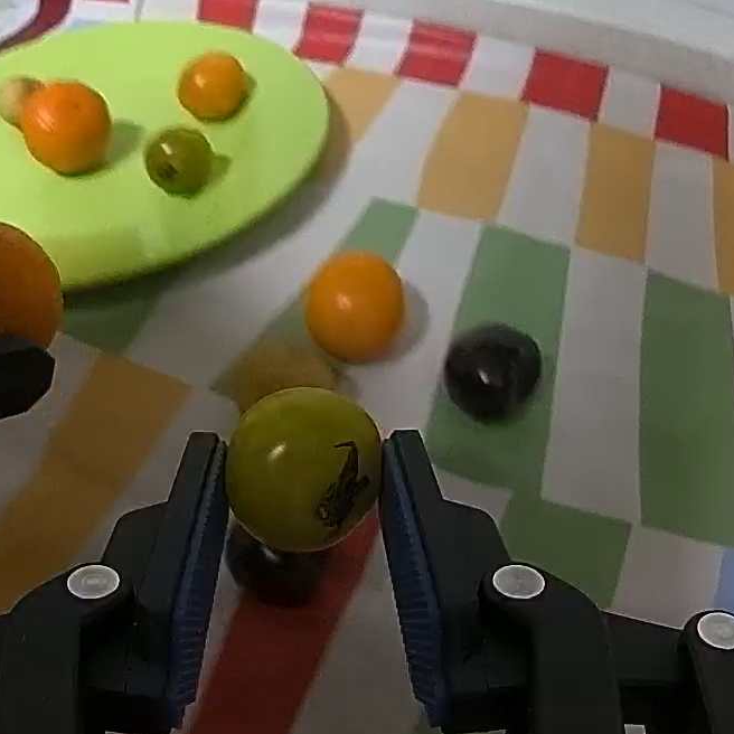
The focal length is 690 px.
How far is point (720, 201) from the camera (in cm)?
28.2
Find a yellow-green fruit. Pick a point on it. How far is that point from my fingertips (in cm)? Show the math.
Where the fingertips would meet: pixel (309, 457), depth ≈ 12.9 cm
Yellow-green fruit: pixel (302, 459), depth ≈ 10.6 cm
Forward = object depth - fingertip depth = 10.6 - 12.9 = -2.3 cm
Right of the fingertips ≈ -0.1 cm
Down from the fingertips ≈ -0.6 cm
Distance = √(forward² + right² + down²) = √((-2.3)² + (-0.1)² + (-0.6)²) = 2.4 cm
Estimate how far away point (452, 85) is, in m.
0.355
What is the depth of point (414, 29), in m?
0.372
